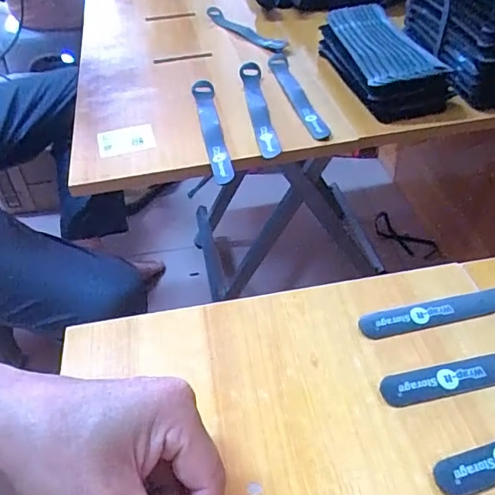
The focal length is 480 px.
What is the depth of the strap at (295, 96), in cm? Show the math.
Endpoints: (273, 54), (324, 140)
Actual span ≈ 12.0 cm
Span in pixels = √((324 - 273)² + (140 - 54)²) = 100 px
Distance = focal length × actual span / span in pixels = 480 × 12.0 / 100 = 57.6 cm
